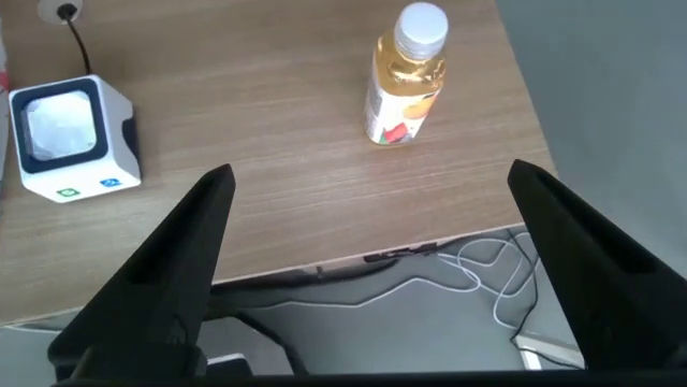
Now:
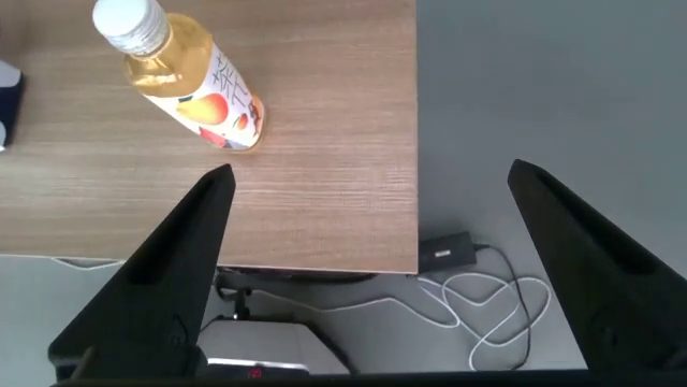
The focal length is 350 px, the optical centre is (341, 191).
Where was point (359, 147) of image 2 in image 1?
[494, 127]
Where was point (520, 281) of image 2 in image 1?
[517, 237]
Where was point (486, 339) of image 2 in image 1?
[503, 293]
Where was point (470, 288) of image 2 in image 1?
[480, 253]
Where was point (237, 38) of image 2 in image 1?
[354, 46]
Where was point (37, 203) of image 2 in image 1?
hidden
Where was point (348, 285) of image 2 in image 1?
[375, 275]
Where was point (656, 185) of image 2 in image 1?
[592, 141]
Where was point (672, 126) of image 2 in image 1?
[591, 94]
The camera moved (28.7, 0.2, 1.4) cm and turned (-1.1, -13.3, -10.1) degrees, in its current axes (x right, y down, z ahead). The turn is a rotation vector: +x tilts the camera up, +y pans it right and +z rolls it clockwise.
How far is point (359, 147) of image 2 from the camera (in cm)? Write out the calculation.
Same point in image 1: (494, 127)
Lens distortion: small
Without the rotation = (494, 127) rotated by (1.1, 13.3, 10.1) degrees = (616, 150)
Parallax in x = 616 - 359 = 257 px
Pixels from centre = 616 - 341 = 275 px
Depth = (focal length * move right - pixels from centre * move ahead) / parallax = (350 * 28.7 - 275 * 1.4) / 257 = (10045 - 385) / 257 = 9660 / 257 = 37.6 cm
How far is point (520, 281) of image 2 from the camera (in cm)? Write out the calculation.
Same point in image 1: (517, 237)
Lens distortion: small
Without the rotation = (517, 237) rotated by (1.1, 13.3, 10.1) degrees = (620, 280)
Parallax in x = 620 - 520 = 100 px
Pixels from centre = 620 - 341 = 279 px
Depth = (focal length * move right - pixels from centre * move ahead) / parallax = (350 * 28.7 - 279 * 1.4) / 100 = (10045 - 390.6) / 100 = 9654.4 / 100 = 96.5 cm
